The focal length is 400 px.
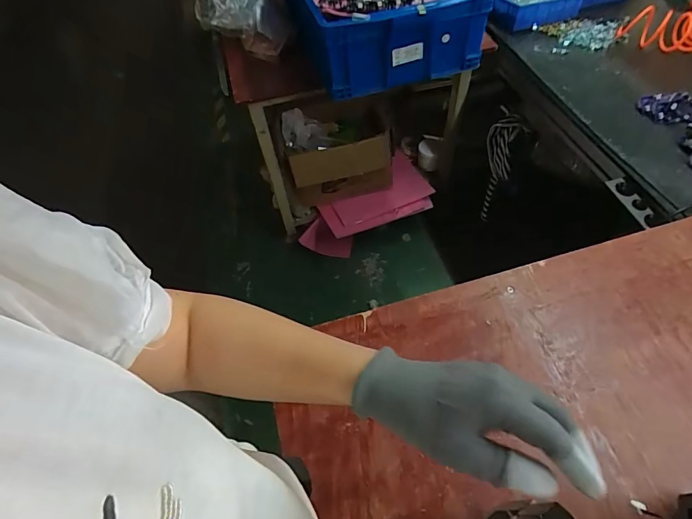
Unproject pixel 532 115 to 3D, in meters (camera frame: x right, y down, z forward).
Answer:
(0.575, -0.442, 1.194)

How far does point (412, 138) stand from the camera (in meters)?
1.769

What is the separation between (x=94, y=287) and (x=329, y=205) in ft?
4.213

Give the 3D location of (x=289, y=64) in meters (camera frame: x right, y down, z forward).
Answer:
(-0.162, -0.568, 1.148)

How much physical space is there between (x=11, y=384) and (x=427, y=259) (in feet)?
4.767

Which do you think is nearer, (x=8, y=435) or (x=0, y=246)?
(x=8, y=435)

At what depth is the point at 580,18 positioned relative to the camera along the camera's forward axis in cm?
122.1

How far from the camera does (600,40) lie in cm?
115.0

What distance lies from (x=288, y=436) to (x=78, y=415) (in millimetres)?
342

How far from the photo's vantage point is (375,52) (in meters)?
0.905

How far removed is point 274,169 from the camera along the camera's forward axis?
4.414ft

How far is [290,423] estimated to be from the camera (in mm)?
512

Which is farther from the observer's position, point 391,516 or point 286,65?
point 286,65

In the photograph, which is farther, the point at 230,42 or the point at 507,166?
the point at 507,166

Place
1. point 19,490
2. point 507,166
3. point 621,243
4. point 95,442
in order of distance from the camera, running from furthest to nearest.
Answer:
point 507,166 > point 621,243 > point 95,442 > point 19,490

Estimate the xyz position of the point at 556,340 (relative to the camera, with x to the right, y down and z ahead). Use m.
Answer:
(0.298, 0.113, 0.566)

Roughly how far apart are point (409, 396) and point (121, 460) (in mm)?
166

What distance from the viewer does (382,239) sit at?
1646 mm

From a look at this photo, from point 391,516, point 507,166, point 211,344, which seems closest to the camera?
point 211,344

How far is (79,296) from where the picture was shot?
231 mm

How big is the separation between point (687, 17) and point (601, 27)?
21.2 cm

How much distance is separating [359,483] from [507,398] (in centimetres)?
29.2

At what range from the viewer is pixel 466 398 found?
260 mm
